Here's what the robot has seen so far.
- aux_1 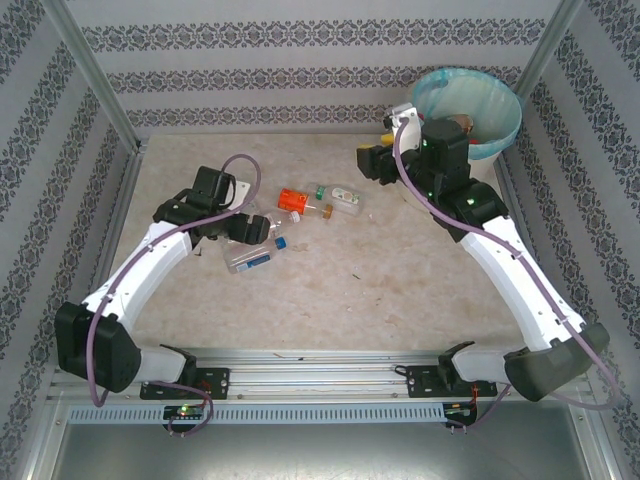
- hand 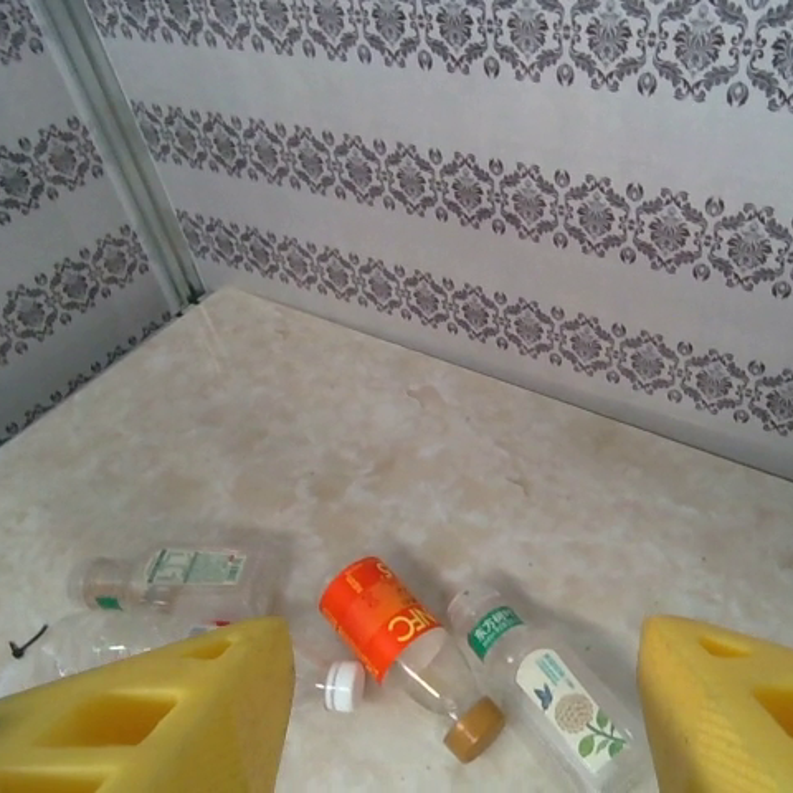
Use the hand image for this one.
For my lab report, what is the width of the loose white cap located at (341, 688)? Something like 1.1 inches.
